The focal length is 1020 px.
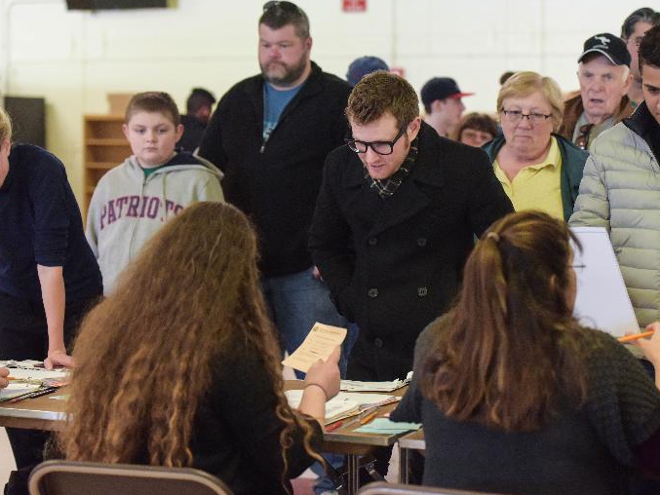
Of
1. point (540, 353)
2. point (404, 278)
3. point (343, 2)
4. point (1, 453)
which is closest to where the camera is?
point (540, 353)

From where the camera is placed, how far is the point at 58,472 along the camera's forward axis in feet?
6.24

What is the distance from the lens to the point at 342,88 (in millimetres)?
3817

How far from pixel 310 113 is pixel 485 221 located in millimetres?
1075

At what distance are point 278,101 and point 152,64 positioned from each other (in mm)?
7800

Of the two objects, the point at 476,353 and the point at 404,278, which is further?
the point at 404,278

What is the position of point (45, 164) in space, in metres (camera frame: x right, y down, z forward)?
(-0.88, -0.26, 3.19)

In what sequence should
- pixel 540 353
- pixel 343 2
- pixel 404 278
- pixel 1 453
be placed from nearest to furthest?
pixel 540 353, pixel 404 278, pixel 1 453, pixel 343 2

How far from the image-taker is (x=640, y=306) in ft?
8.98

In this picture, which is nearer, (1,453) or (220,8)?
(1,453)

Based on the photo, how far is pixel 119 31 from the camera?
1133 cm

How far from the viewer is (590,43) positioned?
3816 mm

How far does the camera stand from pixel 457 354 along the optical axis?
177 cm

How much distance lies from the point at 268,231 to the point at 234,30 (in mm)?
7623

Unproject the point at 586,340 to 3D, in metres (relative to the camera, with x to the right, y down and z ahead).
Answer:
(0.44, 0.16, 1.75)

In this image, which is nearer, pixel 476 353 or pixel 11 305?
pixel 476 353

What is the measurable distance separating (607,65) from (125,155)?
27.6ft

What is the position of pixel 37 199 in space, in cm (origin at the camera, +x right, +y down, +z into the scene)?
(-90, -15, 317)

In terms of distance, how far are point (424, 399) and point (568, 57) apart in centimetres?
865

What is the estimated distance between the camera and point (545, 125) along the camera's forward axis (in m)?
3.23

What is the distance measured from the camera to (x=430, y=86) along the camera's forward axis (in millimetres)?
5820

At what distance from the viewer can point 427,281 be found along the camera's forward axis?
2.89m

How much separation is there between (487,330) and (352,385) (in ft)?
3.41
